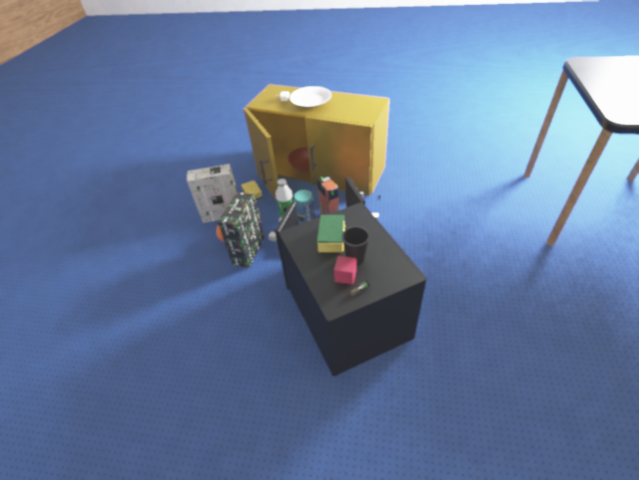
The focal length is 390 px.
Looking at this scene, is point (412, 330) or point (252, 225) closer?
point (412, 330)

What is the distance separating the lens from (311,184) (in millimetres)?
1650

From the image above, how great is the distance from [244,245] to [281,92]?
2.276 ft

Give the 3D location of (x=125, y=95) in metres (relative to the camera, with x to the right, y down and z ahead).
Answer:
(-1.196, -0.888, 2.400)

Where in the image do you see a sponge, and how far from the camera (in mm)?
[330, 233], 992 mm

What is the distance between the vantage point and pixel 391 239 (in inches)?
40.13

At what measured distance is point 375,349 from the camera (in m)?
1.052

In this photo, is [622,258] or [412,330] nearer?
[412,330]

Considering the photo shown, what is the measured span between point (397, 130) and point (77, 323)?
5.087 ft

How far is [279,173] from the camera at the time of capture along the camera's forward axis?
5.593ft

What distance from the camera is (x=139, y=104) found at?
2299 mm

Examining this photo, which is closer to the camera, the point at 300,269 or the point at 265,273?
the point at 300,269

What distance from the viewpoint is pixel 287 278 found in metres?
1.221

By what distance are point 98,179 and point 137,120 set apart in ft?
1.766

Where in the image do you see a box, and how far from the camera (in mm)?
(242, 229), 1242 mm

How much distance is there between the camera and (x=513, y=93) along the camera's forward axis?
2085 millimetres

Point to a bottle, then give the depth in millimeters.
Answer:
[283,197], 1413 millimeters

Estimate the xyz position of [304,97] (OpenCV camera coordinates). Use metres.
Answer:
(-0.061, -0.557, 1.528)

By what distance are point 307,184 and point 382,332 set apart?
831 millimetres

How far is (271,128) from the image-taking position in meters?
1.722

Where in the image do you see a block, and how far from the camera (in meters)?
(344, 269), 0.902 meters
